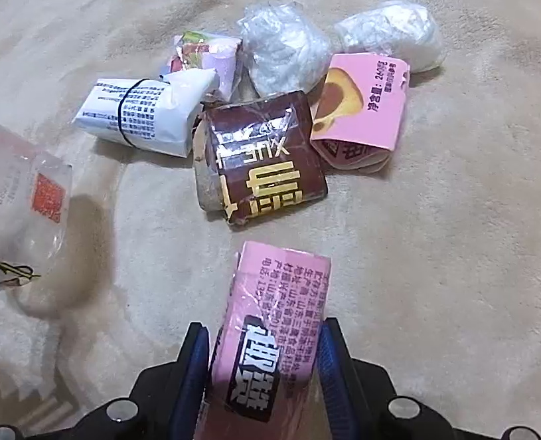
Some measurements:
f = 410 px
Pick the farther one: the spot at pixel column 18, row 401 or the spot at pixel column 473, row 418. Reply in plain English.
Looking at the spot at pixel column 18, row 401 and the spot at pixel column 473, row 418, the one further back is the spot at pixel column 18, row 401.
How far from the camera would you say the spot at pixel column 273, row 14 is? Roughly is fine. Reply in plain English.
Relative to the camera, the spot at pixel column 273, row 14 sits at a depth of 0.21 m.
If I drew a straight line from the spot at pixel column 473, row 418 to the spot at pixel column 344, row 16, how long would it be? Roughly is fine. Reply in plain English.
The Euclidean distance from the spot at pixel column 473, row 418 to the spot at pixel column 344, row 16 measures 0.24 m.
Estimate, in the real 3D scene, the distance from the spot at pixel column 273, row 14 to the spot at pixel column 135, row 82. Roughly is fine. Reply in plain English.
A straight line from the spot at pixel column 273, row 14 to the spot at pixel column 135, row 82 would be 0.09 m long.
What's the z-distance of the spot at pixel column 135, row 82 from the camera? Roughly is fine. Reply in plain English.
From where the picture was taken, the spot at pixel column 135, row 82 is about 0.22 m away.
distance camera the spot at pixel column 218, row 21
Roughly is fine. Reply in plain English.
The distance between the camera and the spot at pixel column 218, row 21 comes out to 0.26 m.
